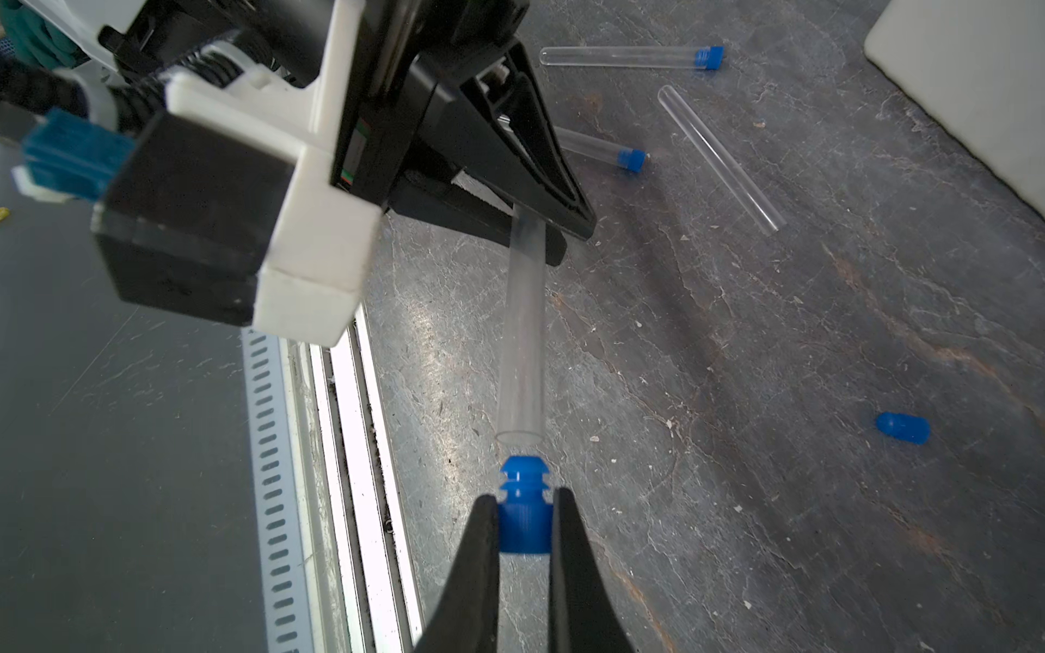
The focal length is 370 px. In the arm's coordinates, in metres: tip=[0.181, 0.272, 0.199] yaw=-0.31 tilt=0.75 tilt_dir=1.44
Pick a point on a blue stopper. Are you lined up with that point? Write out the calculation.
Blue stopper: pixel (524, 511)
Going straight down, the gripper lands at: (516, 525)
Gap right in the picture ≈ 0.003 m
Gap up in the picture ≈ 0.005 m
Picture right, in the arm's axes = (cos(yaw), sin(yaw)) = (cos(-0.31), sin(-0.31)) = (0.952, -0.305)
Picture up, in the arm's axes = (-sin(yaw), cos(yaw)) = (0.305, 0.952)
Move = gap right × picture right + gap up × picture up = 0.003 × (0.952, -0.305) + 0.005 × (0.305, 0.952) = (0.004, 0.004) m
Target = tip + move = (0.181, 0.272) + (0.004, 0.004) = (0.185, 0.276) m
Length of the move = √(0.004² + 0.004²) = 0.006 m
Lined up (within 0.02 m)? 0.006 < 0.02, so yes
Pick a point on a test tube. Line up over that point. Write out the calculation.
Test tube: pixel (647, 55)
Going straight down, the gripper lands at: (516, 525)
Gap right in the picture ≈ 0.091 m
Gap up in the picture ≈ 0.334 m
Picture right, in the arm's axes = (cos(yaw), sin(yaw)) = (cos(-0.31), sin(-0.31)) = (0.952, -0.305)
Picture up, in the arm's axes = (-sin(yaw), cos(yaw)) = (0.305, 0.952)
Move = gap right × picture right + gap up × picture up = 0.091 × (0.952, -0.305) + 0.334 × (0.305, 0.952) = (0.189, 0.290) m
Target = tip + move = (0.181, 0.272) + (0.189, 0.290) = (0.370, 0.562) m
Length of the move = √(0.189² + 0.290²) = 0.346 m
Lined up to begin with (within 0.02 m)? 0.346 ≥ 0.02, so no
